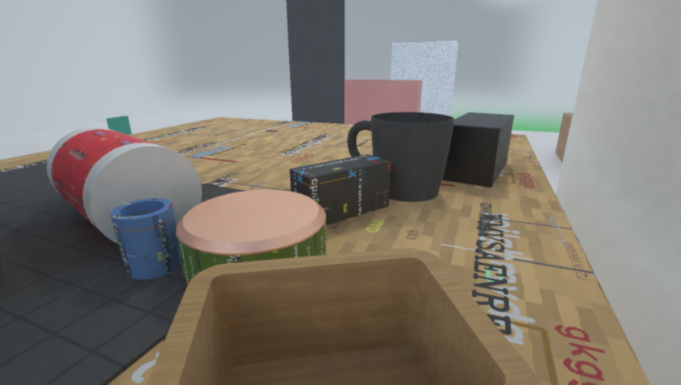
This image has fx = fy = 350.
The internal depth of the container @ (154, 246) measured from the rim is 3 centimetres.
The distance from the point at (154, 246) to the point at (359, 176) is 15 centimetres.
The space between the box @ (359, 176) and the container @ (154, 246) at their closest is 9 centimetres.
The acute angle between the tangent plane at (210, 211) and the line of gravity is 90°.
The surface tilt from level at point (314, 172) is 2°.
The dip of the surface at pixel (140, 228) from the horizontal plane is 89°.
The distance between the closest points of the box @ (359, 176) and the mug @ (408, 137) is 1 centimetre.
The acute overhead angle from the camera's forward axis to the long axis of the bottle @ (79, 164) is 48°.
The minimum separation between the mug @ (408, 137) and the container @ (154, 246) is 18 centimetres.
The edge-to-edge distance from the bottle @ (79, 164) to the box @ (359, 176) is 6 centimetres.
